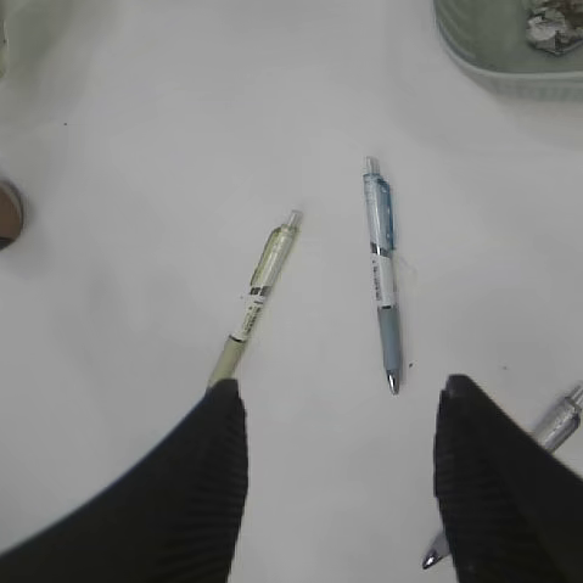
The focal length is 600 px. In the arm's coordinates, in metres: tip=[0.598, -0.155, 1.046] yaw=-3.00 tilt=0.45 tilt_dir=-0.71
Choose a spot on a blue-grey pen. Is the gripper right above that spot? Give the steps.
Blue-grey pen: at (377, 189)
Going straight down, the gripper lands at: (458, 273)
Error right in the image: about -0.050 m
Error up in the image: about 0.053 m
Image right, in the arm's axes = (cos(yaw), sin(yaw)) = (cos(-3.00), sin(-3.00)) = (-0.990, -0.141)
Image up, in the arm's axes = (-sin(yaw), cos(yaw)) = (0.141, -0.990)
Move = error right * image right + error up * image up = -0.050 * (-0.990, -0.141) + 0.053 * (0.141, -0.990) = (0.057, -0.045) m
New position = tip + move = (0.598, -0.155) + (0.057, -0.045) = (0.655, -0.200) m
Length of the move = sqrt(0.057^2 + (-0.045)^2) = 0.073 m
Lined up (within 0.02 m)? 0.073 >= 0.02, so no
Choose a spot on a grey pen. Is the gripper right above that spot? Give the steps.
Grey pen: at (561, 422)
Going straight down, the gripper lands at: (458, 273)
Error right in the image: about 0.060 m
Error up in the image: about -0.083 m
Image right, in the arm's axes = (cos(yaw), sin(yaw)) = (cos(-3.00), sin(-3.00)) = (-0.990, -0.141)
Image up, in the arm's axes = (-sin(yaw), cos(yaw)) = (0.141, -0.990)
Move = error right * image right + error up * image up = 0.060 * (-0.990, -0.141) + (-0.083) * (0.141, -0.990) = (-0.071, 0.074) m
New position = tip + move = (0.598, -0.155) + (-0.071, 0.074) = (0.527, -0.081) m
Length of the move = sqrt((-0.071)^2 + 0.074^2) = 0.103 m
Lined up (within 0.02 m)? 0.103 >= 0.02, so no
